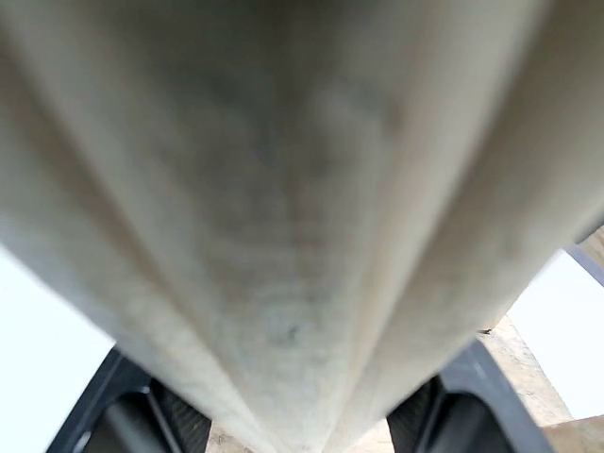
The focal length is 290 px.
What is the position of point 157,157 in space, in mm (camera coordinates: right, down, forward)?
(-22, -13, 44)

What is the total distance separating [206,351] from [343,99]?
0.170 ft

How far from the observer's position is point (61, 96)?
1.64 inches

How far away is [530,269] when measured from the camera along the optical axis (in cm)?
5.3

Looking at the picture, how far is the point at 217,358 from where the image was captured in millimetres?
58

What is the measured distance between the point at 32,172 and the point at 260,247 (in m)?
0.037

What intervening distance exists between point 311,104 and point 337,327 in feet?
0.125

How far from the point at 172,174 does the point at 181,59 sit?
0.016 meters

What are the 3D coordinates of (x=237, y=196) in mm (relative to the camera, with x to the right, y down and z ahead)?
(-10, -7, 45)

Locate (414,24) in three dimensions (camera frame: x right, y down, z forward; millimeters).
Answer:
(15, -29, 38)

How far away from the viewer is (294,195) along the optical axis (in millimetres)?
45

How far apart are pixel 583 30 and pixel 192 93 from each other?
54 mm

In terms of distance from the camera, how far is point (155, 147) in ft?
0.142

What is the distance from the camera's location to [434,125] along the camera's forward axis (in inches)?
1.70

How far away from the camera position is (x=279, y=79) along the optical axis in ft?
0.128

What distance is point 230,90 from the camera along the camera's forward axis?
0.040 meters

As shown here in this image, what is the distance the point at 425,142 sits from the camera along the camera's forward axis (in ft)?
0.144

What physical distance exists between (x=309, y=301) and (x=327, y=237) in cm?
1.3
